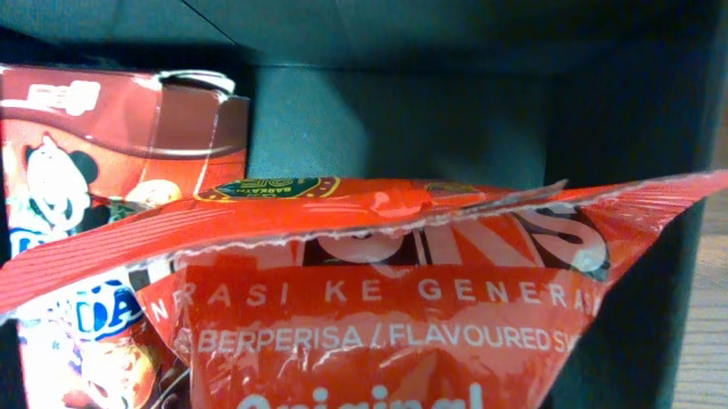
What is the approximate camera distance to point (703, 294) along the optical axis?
146 millimetres

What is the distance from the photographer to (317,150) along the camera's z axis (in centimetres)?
15.6

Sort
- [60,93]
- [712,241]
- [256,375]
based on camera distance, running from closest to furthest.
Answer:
1. [256,375]
2. [60,93]
3. [712,241]

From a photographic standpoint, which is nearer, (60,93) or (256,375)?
(256,375)

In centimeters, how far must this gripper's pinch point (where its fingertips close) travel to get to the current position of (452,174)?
8.2

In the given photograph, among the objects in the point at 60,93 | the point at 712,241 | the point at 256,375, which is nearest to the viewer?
the point at 256,375

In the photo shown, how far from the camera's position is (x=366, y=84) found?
0.151 meters

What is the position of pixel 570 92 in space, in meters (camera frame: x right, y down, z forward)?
(0.078, -0.041, 0.135)

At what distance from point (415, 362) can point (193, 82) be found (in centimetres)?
12.5

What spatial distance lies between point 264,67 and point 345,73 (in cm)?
3.4

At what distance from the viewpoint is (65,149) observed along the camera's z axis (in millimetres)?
124

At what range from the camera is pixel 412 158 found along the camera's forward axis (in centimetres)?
15.2

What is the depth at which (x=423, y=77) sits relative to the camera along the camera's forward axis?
14.9cm

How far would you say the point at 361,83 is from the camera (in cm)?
15.2

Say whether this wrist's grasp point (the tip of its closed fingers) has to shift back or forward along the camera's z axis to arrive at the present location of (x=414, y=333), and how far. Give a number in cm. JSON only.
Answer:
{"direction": "back", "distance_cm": 3.6}

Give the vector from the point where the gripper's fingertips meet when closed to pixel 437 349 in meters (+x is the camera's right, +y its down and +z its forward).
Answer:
(0.012, -0.012, -0.037)

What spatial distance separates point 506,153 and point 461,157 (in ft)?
0.059

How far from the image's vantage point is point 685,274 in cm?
8.7

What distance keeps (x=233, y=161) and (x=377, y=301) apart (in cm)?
10.8

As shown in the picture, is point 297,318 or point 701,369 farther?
point 701,369

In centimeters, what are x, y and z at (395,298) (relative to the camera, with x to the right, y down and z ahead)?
(0.6, 1.6, 6.2)

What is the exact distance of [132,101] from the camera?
0.411 ft

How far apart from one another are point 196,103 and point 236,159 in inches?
1.05

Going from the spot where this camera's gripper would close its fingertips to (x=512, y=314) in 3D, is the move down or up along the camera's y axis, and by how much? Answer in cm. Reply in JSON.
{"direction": "up", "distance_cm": 1.6}

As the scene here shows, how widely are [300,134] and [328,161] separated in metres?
0.016

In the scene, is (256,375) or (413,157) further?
(413,157)

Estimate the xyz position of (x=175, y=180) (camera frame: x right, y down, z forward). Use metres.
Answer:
(-0.068, -0.008, 0.135)
